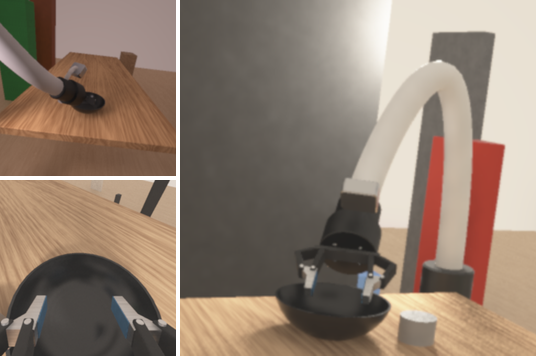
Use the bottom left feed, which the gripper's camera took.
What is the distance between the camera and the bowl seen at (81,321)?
145 millimeters

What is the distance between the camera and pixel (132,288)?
150 millimeters

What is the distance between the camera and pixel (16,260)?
193 millimeters

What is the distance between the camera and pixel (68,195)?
422 millimeters

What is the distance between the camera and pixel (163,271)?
219 millimeters

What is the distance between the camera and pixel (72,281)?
171 millimeters

